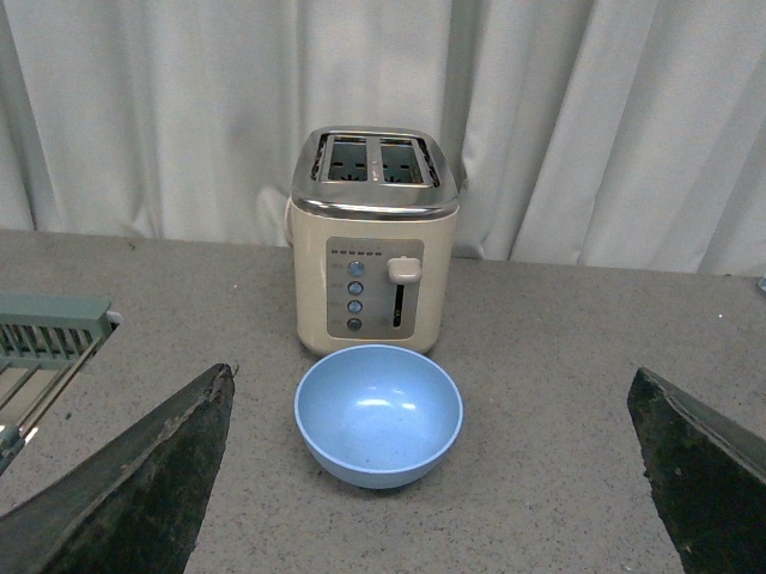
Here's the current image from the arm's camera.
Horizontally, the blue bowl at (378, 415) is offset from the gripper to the left.
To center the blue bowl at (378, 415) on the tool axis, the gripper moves 0.013 m to the left and 0.250 m down.
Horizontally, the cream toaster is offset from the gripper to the left.
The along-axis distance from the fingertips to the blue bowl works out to 0.246 m.
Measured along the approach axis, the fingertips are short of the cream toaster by 0.298 m.
